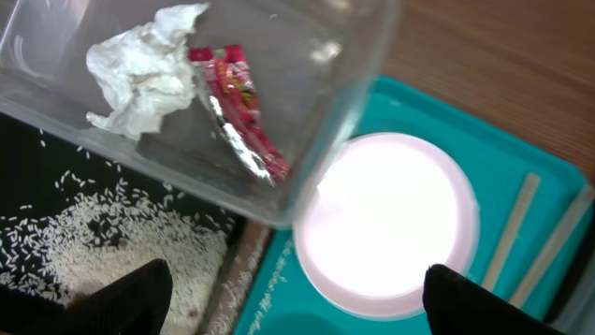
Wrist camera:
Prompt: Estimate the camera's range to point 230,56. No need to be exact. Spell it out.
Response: Eleven inches.

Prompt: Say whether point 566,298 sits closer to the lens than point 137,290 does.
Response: No.

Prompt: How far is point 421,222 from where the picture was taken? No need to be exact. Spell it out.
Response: Twelve inches.

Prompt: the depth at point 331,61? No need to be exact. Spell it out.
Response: Twelve inches.

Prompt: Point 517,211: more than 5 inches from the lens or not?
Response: Yes.

